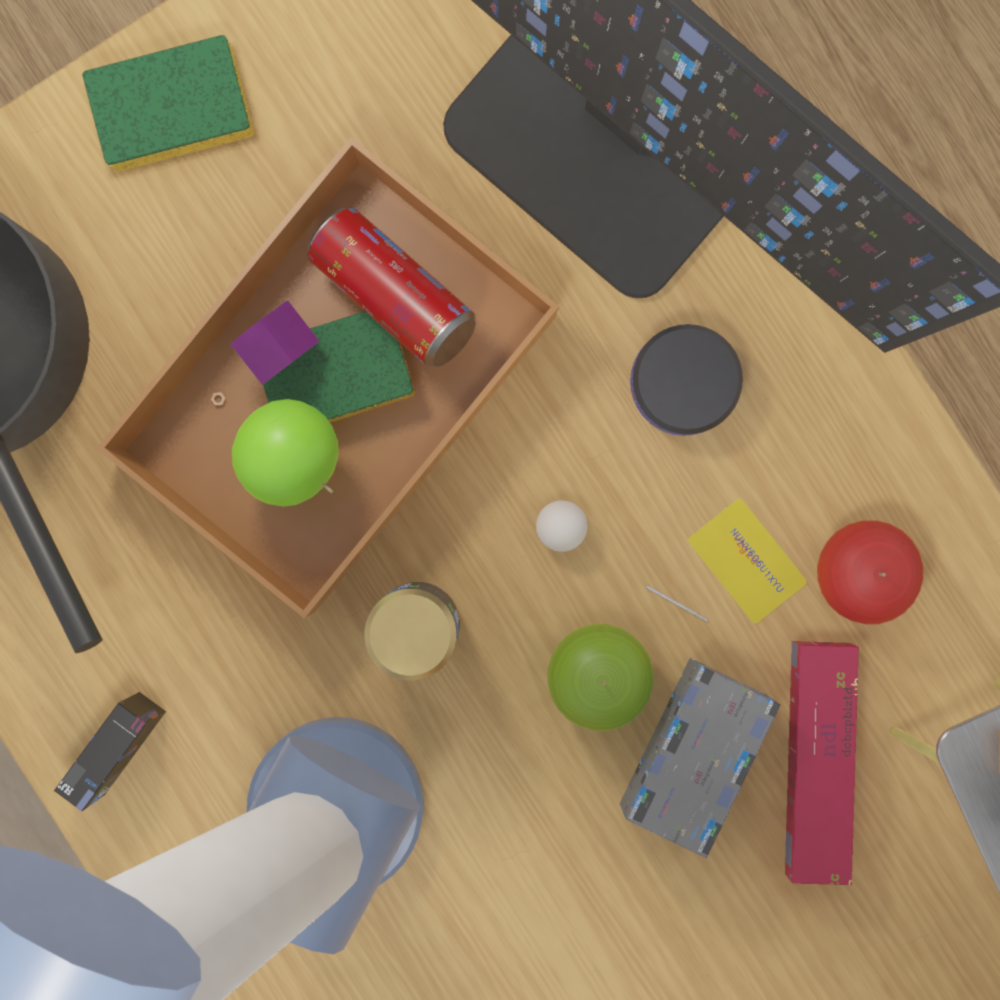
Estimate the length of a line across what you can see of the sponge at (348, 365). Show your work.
True span ≈ 10.9 cm
Edges: (265, 392), (401, 349)
Apparent span = √((401 - 265)² + (392 - 349)²) = 143 px
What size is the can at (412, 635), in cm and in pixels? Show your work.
True span ≈ 7.0 cm
Edges: (412, 582), (412, 679)
Apparent span = 679 - 582 = 97 px
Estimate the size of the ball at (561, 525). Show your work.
True span ≈ 3.8 cm
Edges: (561, 501), (561, 551)
Apparent span = 551 - 501 = 50 px
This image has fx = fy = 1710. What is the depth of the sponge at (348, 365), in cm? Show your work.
Depth = focal length · true span / apparent span = 1710 · 10.9 / 143 = 130.3 cm
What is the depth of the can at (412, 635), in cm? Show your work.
Depth = focal length · true span / apparent span = 1710 · 7.0 / 97 = 123.4 cm
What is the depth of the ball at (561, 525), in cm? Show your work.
Depth = focal length · true span / apparent span = 1710 · 3.8 / 50 = 130.0 cm
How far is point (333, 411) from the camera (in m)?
1.310
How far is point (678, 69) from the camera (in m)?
1.031
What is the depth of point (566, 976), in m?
1.349
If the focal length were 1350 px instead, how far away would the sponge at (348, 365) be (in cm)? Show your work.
Depth = focal length · true span / apparent span = 1350 · 10.9 / 143 = 102.9 cm
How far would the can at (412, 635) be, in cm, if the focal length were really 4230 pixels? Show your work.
Depth = focal length · true span / apparent span = 4230 · 7.0 / 97 = 305.3 cm
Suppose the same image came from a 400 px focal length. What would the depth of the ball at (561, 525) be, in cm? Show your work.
Depth = focal length · true span / apparent span = 400 · 3.8 / 50 = 30.4 cm
